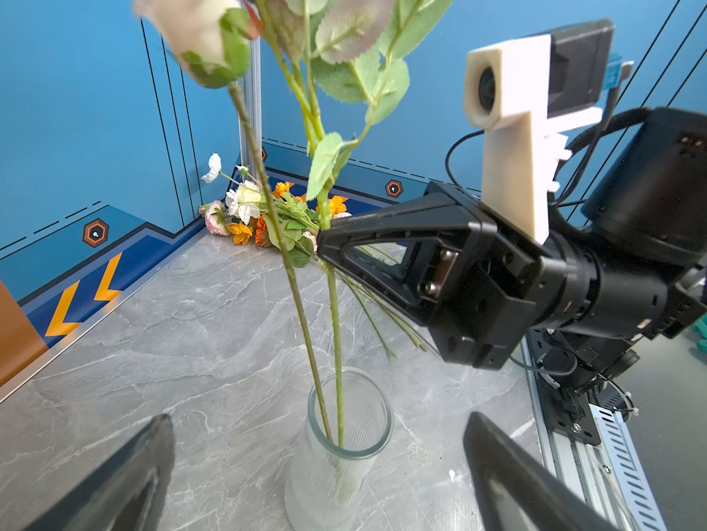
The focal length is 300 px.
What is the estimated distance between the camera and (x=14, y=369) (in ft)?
1.280

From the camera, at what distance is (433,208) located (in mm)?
174

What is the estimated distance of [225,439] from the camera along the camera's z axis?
0.376m

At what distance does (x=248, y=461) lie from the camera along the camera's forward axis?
0.365m

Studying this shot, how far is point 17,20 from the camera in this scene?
29.6 centimetres

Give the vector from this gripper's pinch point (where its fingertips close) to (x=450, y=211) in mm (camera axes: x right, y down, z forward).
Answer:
(62, -76, 70)

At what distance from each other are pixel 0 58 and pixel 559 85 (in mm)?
535

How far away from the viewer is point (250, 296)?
564 millimetres

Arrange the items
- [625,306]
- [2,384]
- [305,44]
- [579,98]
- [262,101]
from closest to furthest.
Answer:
[305,44] < [579,98] < [625,306] < [2,384] < [262,101]

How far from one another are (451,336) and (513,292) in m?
0.037

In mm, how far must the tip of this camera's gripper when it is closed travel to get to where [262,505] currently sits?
334

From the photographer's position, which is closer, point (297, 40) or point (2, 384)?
point (297, 40)

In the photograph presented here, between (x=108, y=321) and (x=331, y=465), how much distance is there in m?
0.467

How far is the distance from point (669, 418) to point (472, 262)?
626 millimetres

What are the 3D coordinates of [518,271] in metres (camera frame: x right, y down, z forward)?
(0.077, 0.002, 0.152)

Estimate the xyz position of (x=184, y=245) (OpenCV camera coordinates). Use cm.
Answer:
(-39.2, -4.4, 64.5)

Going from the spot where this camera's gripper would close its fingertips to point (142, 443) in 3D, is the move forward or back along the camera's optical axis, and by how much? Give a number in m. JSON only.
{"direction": "back", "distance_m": 0.022}

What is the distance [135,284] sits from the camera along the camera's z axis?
21.45 inches

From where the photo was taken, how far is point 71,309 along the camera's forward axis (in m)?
0.450

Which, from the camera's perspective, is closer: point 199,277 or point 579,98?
point 579,98

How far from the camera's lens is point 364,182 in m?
0.796

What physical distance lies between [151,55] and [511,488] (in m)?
0.672

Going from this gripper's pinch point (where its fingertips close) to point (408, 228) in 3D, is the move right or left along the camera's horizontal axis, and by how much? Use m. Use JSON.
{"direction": "right", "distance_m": 0.039}

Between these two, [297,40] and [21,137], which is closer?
[297,40]

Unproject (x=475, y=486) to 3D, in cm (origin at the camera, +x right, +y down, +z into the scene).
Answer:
(3.7, 6.3, 9.7)

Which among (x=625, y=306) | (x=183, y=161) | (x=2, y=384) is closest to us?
(x=625, y=306)

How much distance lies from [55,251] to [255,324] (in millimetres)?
319
